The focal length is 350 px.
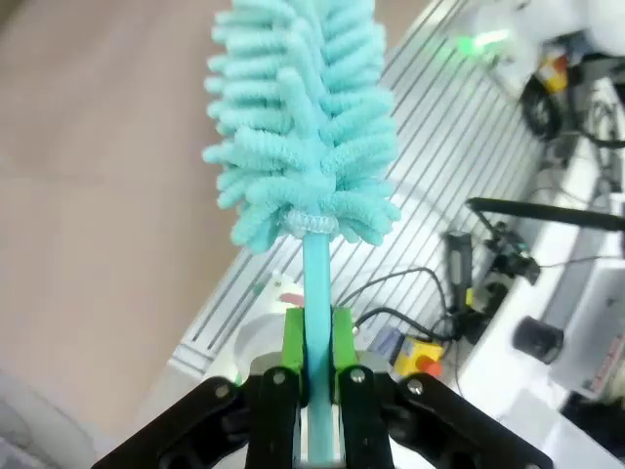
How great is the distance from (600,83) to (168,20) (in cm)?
102.3

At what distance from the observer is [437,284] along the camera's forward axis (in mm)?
702

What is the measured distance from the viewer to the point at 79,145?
1.098ft

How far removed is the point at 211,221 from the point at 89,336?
0.217m

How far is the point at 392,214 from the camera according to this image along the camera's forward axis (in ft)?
0.442

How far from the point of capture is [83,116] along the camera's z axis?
33.0 cm

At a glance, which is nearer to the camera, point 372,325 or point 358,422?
point 358,422

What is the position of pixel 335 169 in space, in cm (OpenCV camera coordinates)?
(0.8, -2.4, 12.1)

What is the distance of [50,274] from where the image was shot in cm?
34.3

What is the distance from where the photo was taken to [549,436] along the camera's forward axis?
65.6 cm

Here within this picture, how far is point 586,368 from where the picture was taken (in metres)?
0.640

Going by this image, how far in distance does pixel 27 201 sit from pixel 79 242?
0.283ft

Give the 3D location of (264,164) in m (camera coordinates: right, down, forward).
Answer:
(-0.017, -0.026, 0.117)

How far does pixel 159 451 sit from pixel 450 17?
0.840 meters

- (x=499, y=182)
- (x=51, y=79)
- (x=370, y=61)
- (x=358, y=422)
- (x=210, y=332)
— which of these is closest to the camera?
(x=358, y=422)

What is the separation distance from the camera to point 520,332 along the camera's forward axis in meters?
0.666

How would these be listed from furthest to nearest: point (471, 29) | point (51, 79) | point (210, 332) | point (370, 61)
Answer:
point (471, 29)
point (210, 332)
point (51, 79)
point (370, 61)

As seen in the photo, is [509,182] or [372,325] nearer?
[372,325]

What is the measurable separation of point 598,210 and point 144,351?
1.023 m

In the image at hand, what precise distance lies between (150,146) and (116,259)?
13.7cm

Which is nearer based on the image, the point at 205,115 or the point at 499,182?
the point at 205,115

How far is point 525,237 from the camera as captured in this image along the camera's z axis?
0.690 m

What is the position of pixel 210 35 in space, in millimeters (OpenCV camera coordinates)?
(-122, -243, 363)
